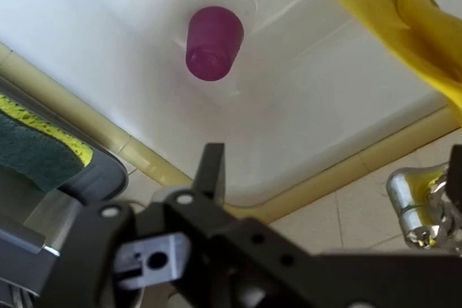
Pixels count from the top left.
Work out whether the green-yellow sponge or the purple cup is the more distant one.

The purple cup

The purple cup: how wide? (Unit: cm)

Approx. 7.1 cm

